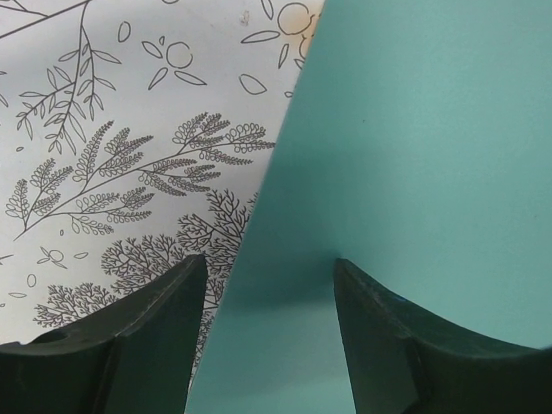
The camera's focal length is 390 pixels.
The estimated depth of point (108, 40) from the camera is 4.8in.
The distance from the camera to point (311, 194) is 5.5in.
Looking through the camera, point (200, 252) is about 6.1in away.
